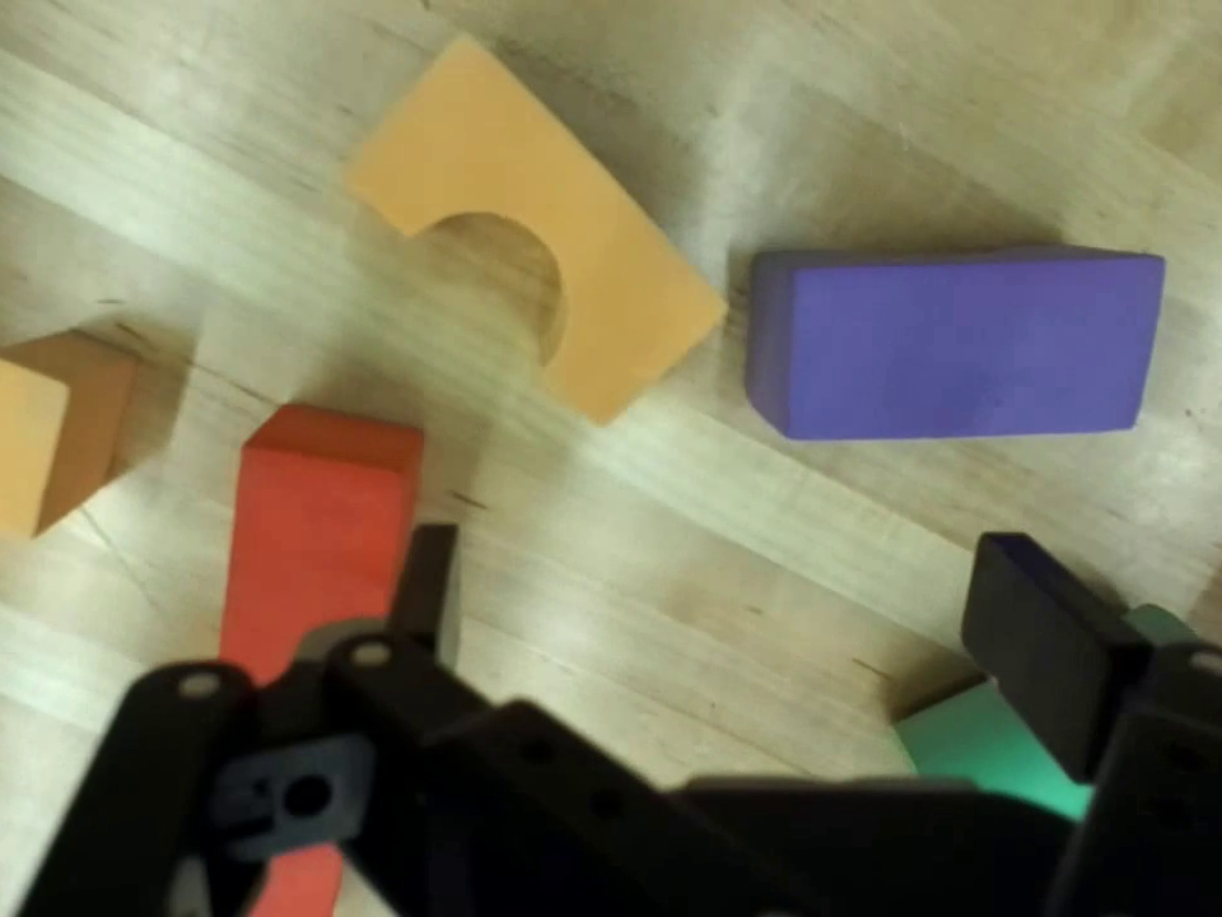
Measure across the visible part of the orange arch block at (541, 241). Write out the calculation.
Real size ~ 7.4 cm
Opposite edges: (401, 101), (669, 368)
Size in the image = sqrt((669 - 401)**2 + (368 - 101)**2) = 378 px
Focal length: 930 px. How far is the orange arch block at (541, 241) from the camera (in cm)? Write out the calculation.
Distance from the camera = focal length * real size / size in the image = 930 * 7.4 / 378 = 18.2 cm
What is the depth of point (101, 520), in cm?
24.2
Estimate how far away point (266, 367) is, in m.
0.23
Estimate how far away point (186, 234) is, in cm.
22.1
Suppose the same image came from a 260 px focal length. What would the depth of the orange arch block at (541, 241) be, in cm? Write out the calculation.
Distance from the camera = focal length * real size / size in the image = 260 * 7.4 / 378 = 5.1 cm
